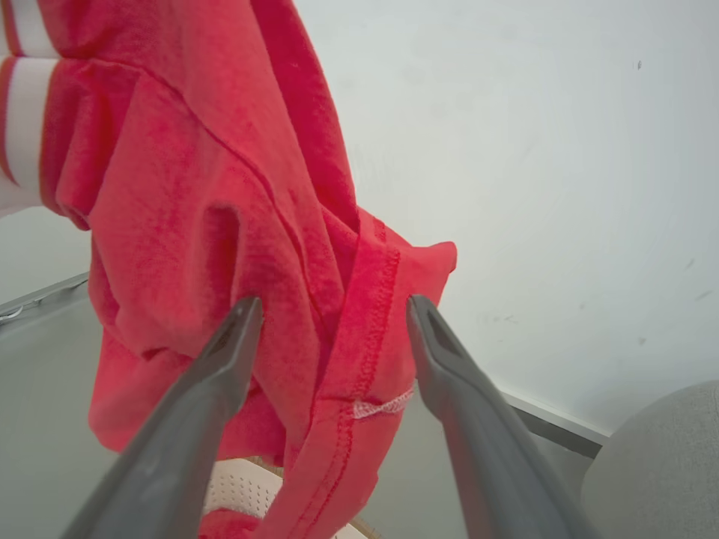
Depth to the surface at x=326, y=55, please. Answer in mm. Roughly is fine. 587 mm.
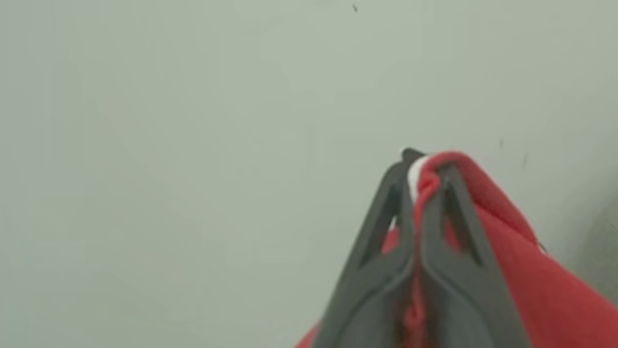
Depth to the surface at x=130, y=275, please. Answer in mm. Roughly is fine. 568 mm.
